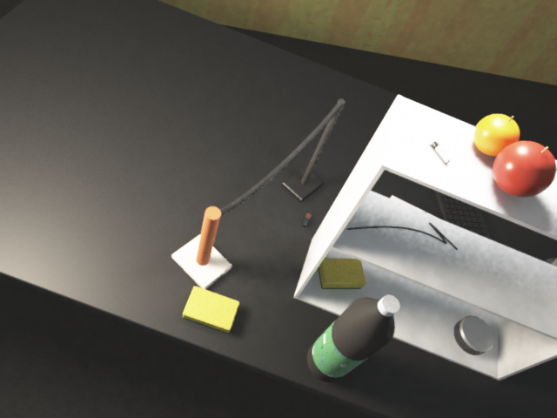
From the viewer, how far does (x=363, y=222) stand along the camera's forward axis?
881mm

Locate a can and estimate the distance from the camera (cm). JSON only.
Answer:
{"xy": [473, 335], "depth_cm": 103.1}

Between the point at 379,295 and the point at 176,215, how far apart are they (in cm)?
51.4

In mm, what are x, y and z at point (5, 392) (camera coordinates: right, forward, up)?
(-963, 1604, -647)

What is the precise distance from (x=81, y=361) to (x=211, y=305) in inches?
41.55

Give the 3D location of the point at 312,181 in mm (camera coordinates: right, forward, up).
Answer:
(92, 1210, 73)

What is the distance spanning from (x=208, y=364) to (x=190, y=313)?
1.00 meters

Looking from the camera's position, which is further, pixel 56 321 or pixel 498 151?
pixel 56 321

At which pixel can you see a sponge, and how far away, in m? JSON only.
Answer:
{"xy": [341, 273], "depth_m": 1.042}

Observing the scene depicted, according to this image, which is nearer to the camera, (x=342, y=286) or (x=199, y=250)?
(x=199, y=250)

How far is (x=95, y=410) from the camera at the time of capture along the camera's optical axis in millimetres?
1639

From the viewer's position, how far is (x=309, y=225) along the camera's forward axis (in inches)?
45.07

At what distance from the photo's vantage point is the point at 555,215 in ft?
2.21

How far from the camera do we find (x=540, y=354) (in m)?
0.92

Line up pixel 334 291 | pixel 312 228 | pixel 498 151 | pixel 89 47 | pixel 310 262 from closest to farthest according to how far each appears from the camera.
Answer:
1. pixel 498 151
2. pixel 310 262
3. pixel 334 291
4. pixel 312 228
5. pixel 89 47

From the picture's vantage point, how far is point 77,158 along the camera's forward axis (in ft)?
3.58

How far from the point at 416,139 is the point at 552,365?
2.505 ft

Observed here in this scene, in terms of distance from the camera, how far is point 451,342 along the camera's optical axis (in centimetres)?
104.8

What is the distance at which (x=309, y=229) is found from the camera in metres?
1.14
